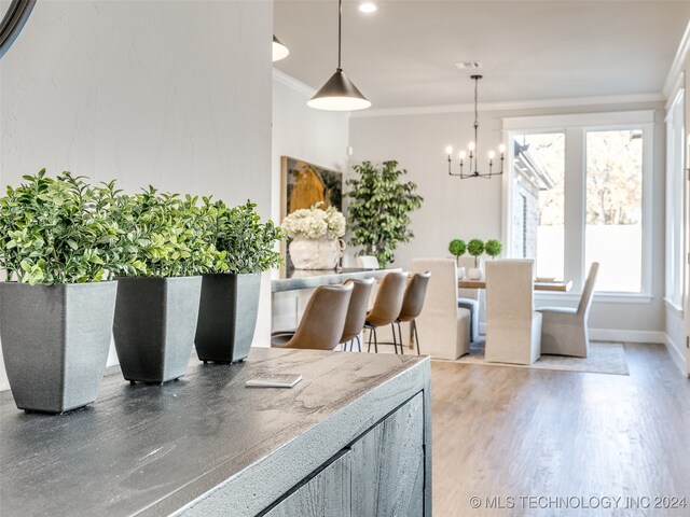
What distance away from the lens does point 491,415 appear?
4.43 m

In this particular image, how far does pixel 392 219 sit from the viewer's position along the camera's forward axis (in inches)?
324

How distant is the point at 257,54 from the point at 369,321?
9.07 feet

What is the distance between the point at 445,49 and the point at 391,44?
503mm

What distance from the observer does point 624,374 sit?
593cm

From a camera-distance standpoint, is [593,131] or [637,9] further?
[593,131]

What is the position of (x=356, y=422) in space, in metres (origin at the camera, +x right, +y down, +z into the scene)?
(0.02, 0.24, 1.02)

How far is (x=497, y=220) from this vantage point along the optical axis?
8.41 m

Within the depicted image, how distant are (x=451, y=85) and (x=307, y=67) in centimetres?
168

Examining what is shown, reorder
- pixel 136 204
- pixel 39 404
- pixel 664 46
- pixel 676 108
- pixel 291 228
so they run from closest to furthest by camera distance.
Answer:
pixel 39 404
pixel 136 204
pixel 291 228
pixel 664 46
pixel 676 108

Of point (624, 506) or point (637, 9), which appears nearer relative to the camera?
point (624, 506)

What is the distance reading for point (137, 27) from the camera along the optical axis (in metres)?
1.49

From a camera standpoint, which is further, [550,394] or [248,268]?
[550,394]

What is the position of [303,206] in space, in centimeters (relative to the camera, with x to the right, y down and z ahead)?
(-45, -57, 754)

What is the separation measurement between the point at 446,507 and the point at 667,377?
373 cm

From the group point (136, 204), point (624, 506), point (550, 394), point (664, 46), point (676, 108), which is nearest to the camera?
point (136, 204)

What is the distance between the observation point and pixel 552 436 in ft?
12.8

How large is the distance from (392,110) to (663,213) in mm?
3465

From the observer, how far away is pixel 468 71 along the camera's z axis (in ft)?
22.5

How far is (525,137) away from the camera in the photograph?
27.9ft

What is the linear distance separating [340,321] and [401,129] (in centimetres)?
597

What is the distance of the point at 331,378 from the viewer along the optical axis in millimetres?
1192

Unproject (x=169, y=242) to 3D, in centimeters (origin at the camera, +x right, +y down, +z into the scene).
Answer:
(-29, -3, 113)
